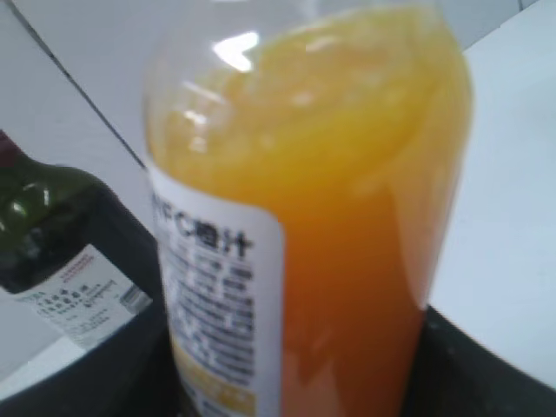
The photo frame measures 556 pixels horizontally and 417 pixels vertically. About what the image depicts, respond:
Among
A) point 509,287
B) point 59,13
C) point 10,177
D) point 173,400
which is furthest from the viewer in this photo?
point 59,13

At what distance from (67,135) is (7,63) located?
0.064m

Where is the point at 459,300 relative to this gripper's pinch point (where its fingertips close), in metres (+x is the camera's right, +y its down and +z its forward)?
(0.091, 0.022, 0.105)

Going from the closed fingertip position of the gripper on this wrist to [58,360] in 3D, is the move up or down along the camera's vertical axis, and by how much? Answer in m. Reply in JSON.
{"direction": "down", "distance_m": 0.091}

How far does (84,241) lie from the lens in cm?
17.9

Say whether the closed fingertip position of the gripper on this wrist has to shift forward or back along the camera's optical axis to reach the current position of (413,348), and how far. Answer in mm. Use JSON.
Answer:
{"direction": "back", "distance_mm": 30}

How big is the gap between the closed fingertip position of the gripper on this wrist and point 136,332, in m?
0.046

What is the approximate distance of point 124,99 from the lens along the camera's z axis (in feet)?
1.164

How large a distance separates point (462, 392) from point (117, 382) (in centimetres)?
5.6

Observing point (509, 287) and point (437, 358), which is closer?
point (437, 358)

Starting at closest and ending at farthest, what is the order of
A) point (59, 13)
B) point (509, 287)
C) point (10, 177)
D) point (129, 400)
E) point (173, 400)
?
point (129, 400), point (173, 400), point (10, 177), point (509, 287), point (59, 13)

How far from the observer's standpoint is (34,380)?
0.321 metres

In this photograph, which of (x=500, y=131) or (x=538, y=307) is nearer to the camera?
(x=538, y=307)

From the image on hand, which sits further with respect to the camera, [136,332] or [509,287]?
[509,287]

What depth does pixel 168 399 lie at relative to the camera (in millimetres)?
93

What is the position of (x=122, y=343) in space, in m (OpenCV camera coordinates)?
(-0.031, 0.029, 0.083)

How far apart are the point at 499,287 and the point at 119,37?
0.314 metres

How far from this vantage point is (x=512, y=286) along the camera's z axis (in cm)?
21.7

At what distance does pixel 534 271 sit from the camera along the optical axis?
0.717ft

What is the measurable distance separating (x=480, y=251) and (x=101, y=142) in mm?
301

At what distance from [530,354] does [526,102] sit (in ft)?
0.743

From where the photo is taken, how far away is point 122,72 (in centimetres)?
34.6

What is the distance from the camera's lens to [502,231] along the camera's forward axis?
247mm

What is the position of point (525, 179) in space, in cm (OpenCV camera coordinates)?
(15.5, -1.1, 27.3)

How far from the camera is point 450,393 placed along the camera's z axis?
0.073 m

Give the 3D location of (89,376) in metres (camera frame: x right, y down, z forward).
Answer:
(-0.032, 0.030, 0.072)

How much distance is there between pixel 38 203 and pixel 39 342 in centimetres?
25.4
